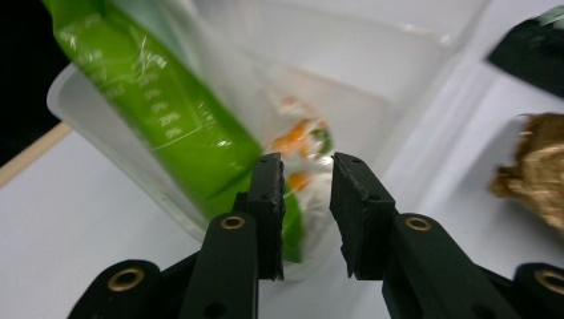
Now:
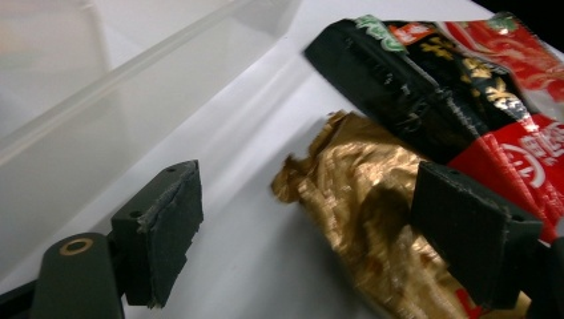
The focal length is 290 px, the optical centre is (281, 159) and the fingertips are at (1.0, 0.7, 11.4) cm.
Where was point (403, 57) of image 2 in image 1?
out of view
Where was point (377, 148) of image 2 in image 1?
out of view
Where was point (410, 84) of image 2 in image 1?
out of view
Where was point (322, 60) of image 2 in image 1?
[509, 61]
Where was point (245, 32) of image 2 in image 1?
[447, 58]
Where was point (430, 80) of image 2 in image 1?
out of view
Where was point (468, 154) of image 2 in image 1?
out of view
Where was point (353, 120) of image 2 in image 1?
[553, 121]
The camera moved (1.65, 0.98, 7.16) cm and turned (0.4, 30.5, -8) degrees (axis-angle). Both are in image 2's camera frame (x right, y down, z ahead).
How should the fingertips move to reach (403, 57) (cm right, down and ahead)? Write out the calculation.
Match in image 1: out of view, so can't triangulate
Estimated depth ~ 15.5 cm
Right of the camera = (x - centre x) * depth / focal length = (403 - 281) * 15.5 / 290 = 6.5 cm
Down from the camera = (y - centre y) * depth / focal length = (57 - 159) * 15.5 / 290 = -5.5 cm
Offset = (right, down, depth) - fingertips = (6.5, -5.5, 15.5) - (1.0, 0.7, 11.4) = (5.5, -6.2, 4.1) cm
Between the fingers? no
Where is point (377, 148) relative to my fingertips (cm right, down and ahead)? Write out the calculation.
Match in image 1: out of view, so can't triangulate
Estimated depth ~ 11.5 cm
Right of the camera = (x - centre x) * depth / focal length = (377 - 281) * 11.5 / 290 = 3.8 cm
Down from the camera = (y - centre y) * depth / focal length = (148 - 159) * 11.5 / 290 = -0.4 cm
Offset = (right, down, depth) - fingertips = (3.8, -0.4, 11.5) - (1.0, 0.7, 11.4) = (2.8, -1.1, 0.1) cm
Between the fingers? maybe
